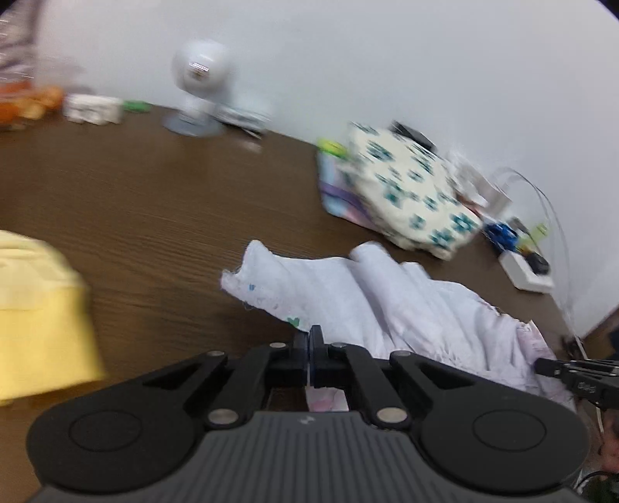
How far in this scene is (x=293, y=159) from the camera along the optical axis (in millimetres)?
374

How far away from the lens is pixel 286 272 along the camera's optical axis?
20.1cm

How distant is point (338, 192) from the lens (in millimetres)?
327

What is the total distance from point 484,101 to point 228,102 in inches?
17.27

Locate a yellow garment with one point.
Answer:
(39, 310)

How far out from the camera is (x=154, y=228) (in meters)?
0.21

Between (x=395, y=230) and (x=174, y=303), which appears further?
(x=395, y=230)

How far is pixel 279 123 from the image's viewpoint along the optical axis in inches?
17.36

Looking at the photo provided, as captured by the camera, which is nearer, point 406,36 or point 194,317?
point 194,317

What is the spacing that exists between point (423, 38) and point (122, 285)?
1.635 feet

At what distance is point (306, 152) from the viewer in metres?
0.41

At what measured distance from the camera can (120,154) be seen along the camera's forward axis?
25.8 centimetres

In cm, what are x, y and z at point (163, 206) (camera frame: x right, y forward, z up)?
(-13.3, 23.2, 4.8)

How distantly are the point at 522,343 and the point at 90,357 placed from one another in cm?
38.0

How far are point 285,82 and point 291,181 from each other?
0.20 m

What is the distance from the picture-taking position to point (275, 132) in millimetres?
420

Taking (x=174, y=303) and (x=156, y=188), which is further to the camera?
(x=156, y=188)

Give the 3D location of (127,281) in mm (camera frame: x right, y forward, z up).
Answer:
(-128, 171, -15)
